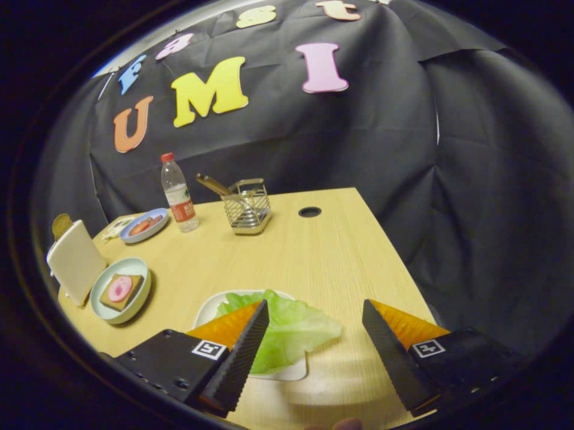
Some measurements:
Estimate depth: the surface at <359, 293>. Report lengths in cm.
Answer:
21.1
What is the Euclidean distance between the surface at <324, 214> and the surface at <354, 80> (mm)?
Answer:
600
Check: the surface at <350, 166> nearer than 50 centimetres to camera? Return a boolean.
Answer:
False
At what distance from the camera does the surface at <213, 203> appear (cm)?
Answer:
69.2
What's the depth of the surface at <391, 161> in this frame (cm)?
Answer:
63.8
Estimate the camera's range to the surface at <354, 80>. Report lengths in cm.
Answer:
51.0
